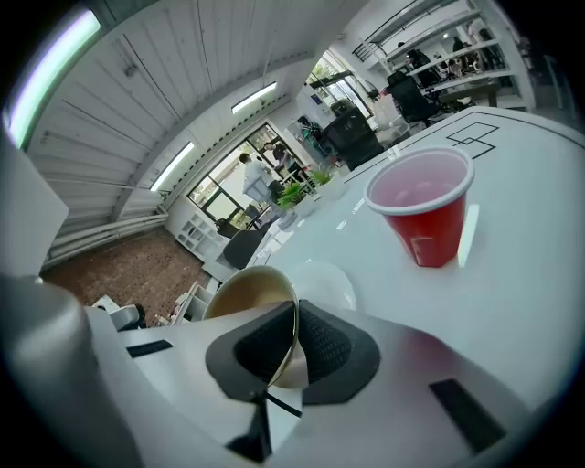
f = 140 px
Does point (260, 143) appear closer to the camera than the plate @ (332, 278) in this picture? Reply YES or NO. NO.
Does point (246, 147) appear closer to the camera than point (193, 271) in this picture? Reply YES or NO. NO.
Does point (258, 210) appear closer to the camera than point (222, 227) in this picture? Reply YES or NO. NO.
I want to know how far point (219, 247) is from the camera. I need it in m. Just the number. 3.73
distance camera point (266, 218)
I need it in m. Just the number. 3.72
Determine the distance from point (222, 227) to the plate @ (332, 278). I need it in m. Just the number. 2.34
